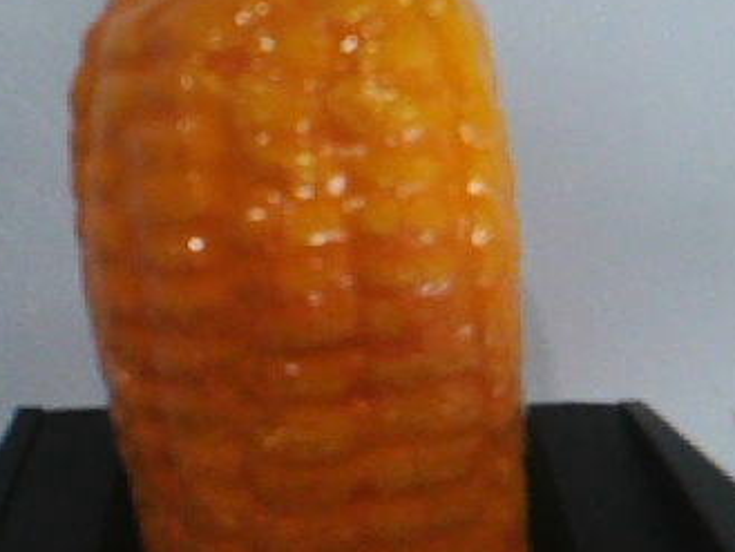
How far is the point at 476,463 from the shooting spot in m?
0.096

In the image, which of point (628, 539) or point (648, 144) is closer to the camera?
point (628, 539)

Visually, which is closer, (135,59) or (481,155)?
(135,59)

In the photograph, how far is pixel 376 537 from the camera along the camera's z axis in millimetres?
93

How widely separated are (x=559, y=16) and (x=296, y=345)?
94 millimetres

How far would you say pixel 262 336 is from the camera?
8.9 centimetres

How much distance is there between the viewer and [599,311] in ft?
0.555

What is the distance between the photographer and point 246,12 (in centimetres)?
8.8

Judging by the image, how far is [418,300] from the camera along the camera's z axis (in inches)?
3.58

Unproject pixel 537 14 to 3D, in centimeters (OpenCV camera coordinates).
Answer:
(2.6, -3.9, 16.4)

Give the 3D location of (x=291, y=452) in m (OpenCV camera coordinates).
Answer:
(-0.006, 0.014, 0.091)

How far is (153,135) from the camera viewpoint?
8.9cm

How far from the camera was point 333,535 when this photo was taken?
93mm

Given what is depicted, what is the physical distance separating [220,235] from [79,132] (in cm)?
2.0

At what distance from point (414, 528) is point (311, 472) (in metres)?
0.010

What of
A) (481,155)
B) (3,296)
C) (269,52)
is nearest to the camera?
(269,52)

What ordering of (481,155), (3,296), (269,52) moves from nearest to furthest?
(269,52) → (481,155) → (3,296)

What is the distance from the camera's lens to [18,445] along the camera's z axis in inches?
4.05

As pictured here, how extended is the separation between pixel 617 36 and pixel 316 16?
0.289ft

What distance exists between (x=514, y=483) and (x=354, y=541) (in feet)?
0.055

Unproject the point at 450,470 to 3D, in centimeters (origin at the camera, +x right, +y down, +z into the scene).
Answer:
(0.7, 1.6, 9.5)
